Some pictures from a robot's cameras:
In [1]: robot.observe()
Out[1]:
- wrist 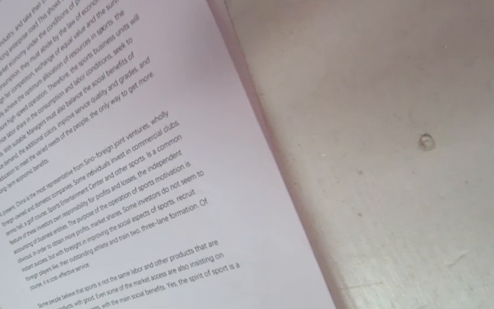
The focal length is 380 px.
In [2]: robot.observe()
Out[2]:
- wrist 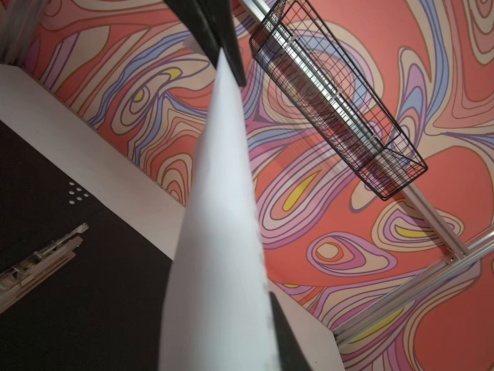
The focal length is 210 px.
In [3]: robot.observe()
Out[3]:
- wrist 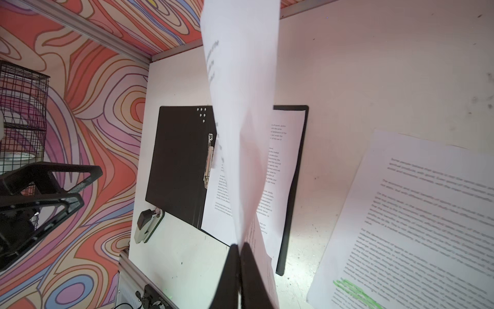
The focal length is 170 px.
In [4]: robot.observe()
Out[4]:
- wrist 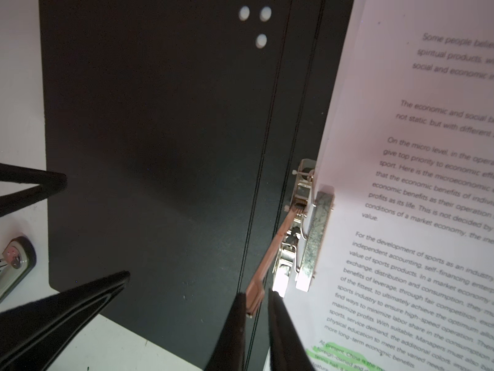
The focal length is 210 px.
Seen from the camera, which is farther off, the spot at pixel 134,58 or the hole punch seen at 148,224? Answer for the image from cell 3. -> The spot at pixel 134,58 is the farther one.
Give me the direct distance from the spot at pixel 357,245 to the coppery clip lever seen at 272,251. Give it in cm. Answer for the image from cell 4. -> About 5.8 cm.
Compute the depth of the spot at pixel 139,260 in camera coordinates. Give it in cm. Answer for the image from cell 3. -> About 61.7 cm from the camera.
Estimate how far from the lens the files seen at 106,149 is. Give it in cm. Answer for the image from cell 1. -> Maybe 19.5 cm.
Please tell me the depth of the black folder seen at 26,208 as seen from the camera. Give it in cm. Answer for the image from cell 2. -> 29.2 cm from the camera.
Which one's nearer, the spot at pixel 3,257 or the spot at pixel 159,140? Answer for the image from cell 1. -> I'd say the spot at pixel 159,140.
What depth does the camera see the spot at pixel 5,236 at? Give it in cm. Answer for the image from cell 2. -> Approximately 25.6 cm.
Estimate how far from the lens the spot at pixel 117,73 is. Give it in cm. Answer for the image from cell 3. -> Estimated at 63.0 cm.
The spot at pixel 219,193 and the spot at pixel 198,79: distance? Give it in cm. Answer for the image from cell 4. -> Looks like 8.2 cm.
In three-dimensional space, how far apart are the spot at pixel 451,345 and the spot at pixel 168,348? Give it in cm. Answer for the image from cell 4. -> I'd say 23.2 cm.
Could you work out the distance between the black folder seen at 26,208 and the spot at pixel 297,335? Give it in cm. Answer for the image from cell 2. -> Close to 61.1 cm.
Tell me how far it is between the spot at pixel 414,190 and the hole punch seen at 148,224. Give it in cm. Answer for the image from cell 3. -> About 62.4 cm, straight-line.
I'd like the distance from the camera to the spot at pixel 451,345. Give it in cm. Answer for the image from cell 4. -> 12.7 cm.
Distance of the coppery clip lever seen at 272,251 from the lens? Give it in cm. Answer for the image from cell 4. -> Close to 12.6 cm.
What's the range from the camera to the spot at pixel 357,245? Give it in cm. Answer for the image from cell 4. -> 13.5 cm or so.
